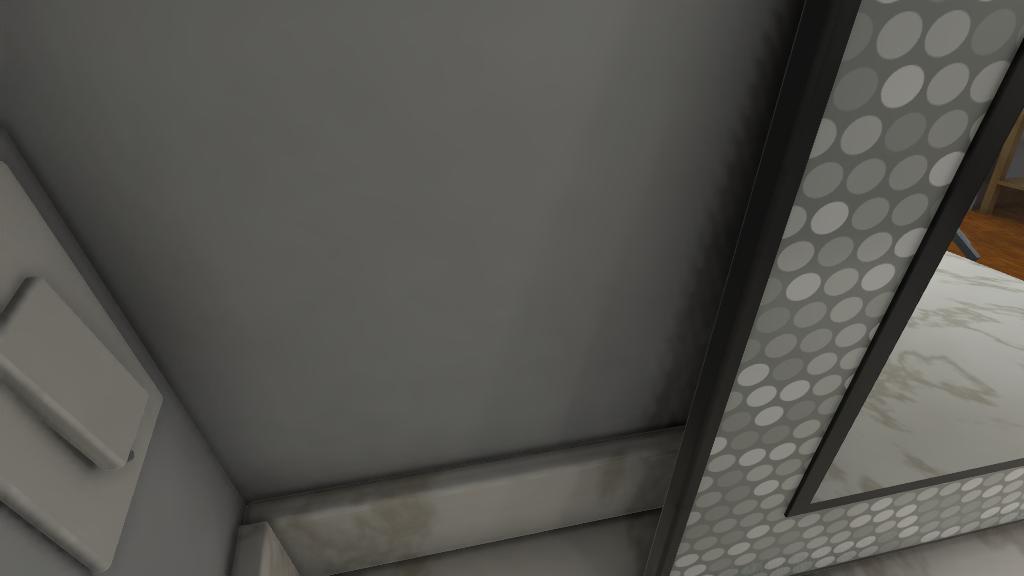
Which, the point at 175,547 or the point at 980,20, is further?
the point at 175,547

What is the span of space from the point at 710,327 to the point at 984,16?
0.193 meters

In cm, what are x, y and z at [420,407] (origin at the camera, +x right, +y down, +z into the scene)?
(-5.5, 7.2, 32.2)

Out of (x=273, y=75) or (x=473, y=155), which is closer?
(x=273, y=75)

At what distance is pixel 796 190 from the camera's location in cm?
20.7

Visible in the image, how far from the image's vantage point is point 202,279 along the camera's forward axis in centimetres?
22.8

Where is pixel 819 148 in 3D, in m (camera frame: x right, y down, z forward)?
(0.114, -0.052, 0.198)

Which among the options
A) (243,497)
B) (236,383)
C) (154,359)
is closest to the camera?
(154,359)

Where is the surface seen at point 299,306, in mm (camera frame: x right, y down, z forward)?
(-99, 9, 250)

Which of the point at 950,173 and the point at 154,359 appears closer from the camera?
the point at 950,173

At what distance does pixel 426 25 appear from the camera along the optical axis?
0.590ft

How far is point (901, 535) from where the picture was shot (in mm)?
416

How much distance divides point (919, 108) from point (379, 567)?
439 mm

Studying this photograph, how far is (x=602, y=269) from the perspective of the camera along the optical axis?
0.276 metres

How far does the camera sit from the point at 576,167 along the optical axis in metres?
0.231

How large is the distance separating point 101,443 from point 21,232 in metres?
0.073

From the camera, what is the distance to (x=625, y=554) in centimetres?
42.9

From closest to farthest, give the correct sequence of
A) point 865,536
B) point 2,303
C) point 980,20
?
point 2,303 < point 980,20 < point 865,536

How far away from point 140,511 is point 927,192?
357 mm

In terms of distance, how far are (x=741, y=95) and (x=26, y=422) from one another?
10.96 inches

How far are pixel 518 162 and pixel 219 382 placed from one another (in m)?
0.189

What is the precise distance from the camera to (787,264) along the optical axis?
22.7 centimetres

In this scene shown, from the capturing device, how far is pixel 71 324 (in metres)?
0.177
